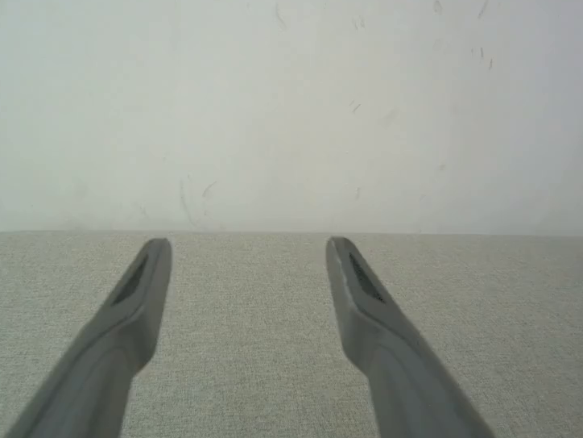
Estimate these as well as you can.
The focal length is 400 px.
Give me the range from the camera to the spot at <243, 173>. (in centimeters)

56.6 cm

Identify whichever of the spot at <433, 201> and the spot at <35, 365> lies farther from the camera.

the spot at <433, 201>

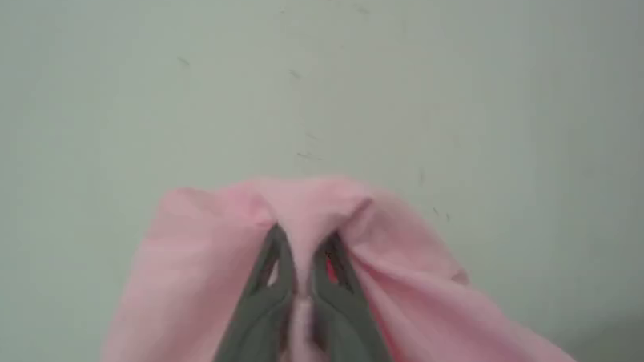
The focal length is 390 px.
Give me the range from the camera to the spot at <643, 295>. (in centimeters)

65.6 cm

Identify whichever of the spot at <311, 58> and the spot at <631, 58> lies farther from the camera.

the spot at <631, 58>

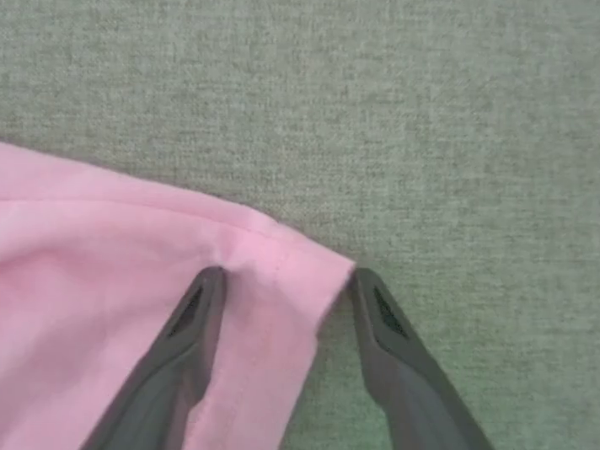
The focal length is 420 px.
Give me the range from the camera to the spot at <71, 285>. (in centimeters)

9.4 cm

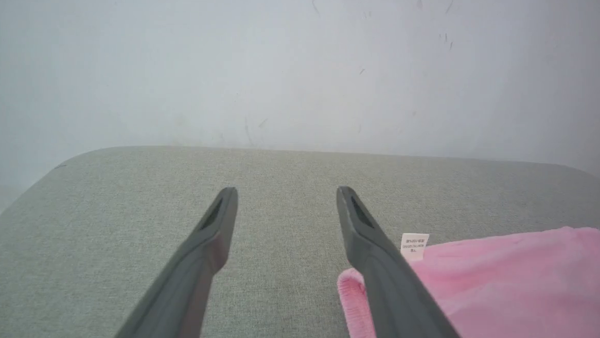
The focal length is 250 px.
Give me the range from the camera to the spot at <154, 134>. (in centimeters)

54.9 cm

